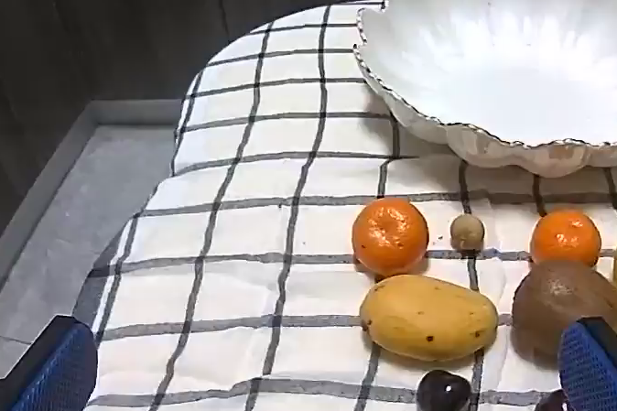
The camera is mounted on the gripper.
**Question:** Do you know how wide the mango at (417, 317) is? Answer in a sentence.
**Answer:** The estimated width of the mango at (417, 317) is 4.5 cm.

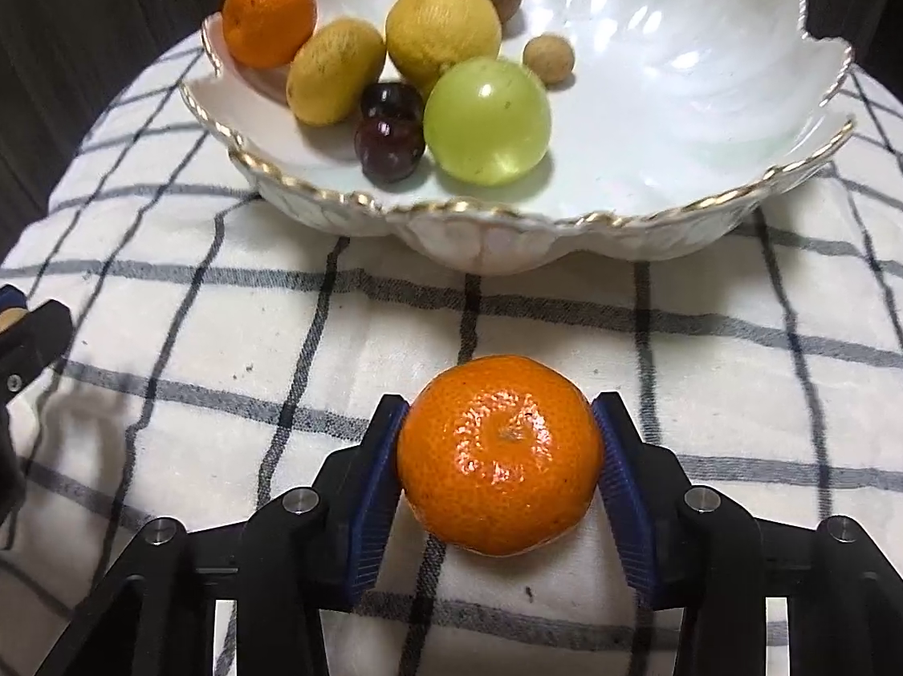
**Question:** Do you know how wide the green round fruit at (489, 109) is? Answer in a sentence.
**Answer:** The estimated width of the green round fruit at (489, 109) is 4.6 cm.

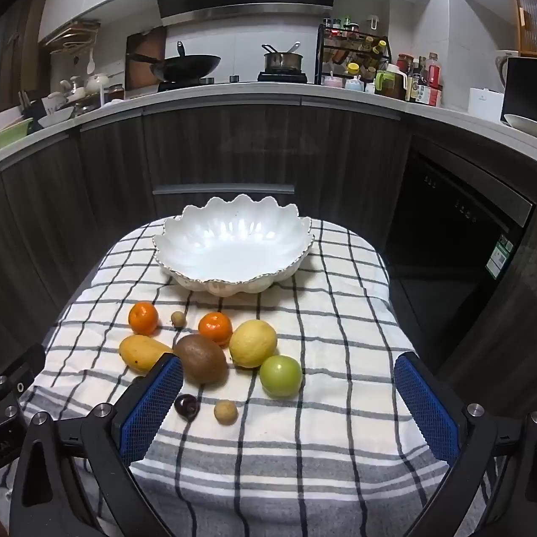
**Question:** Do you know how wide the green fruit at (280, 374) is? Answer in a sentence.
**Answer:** The estimated width of the green fruit at (280, 374) is 4.7 cm.

